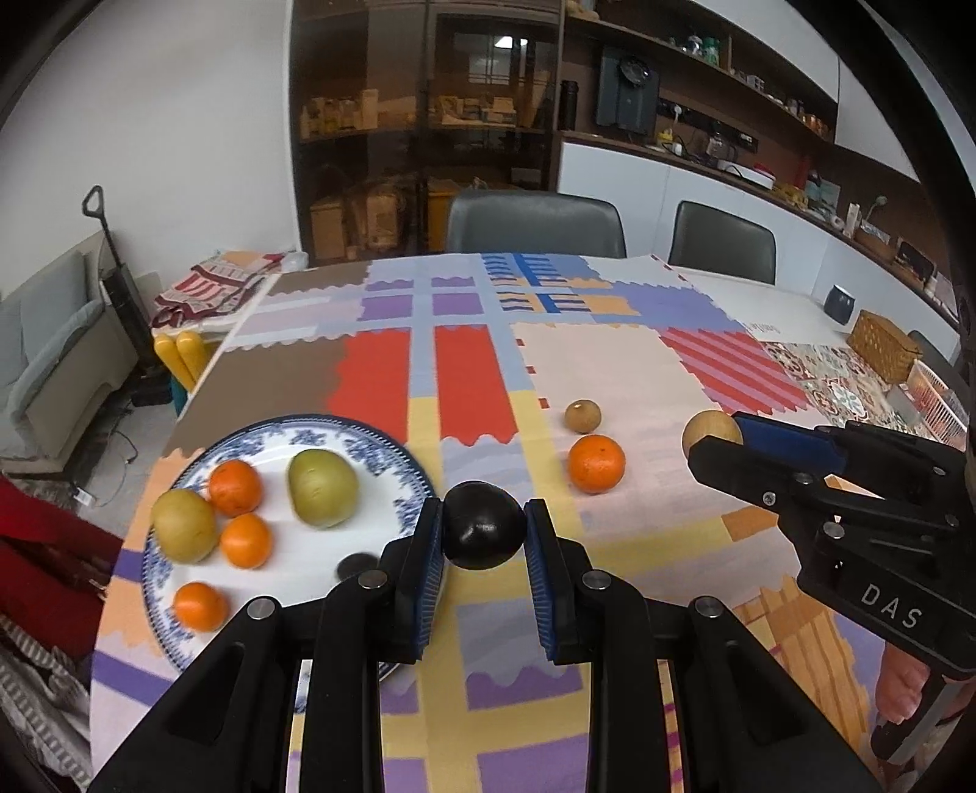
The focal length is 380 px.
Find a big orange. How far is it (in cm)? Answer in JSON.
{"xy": [598, 461], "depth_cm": 23.1}
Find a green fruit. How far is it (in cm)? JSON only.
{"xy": [323, 485], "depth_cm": 19.2}
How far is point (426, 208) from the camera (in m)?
1.058
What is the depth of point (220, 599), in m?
0.155
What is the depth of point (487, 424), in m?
0.294
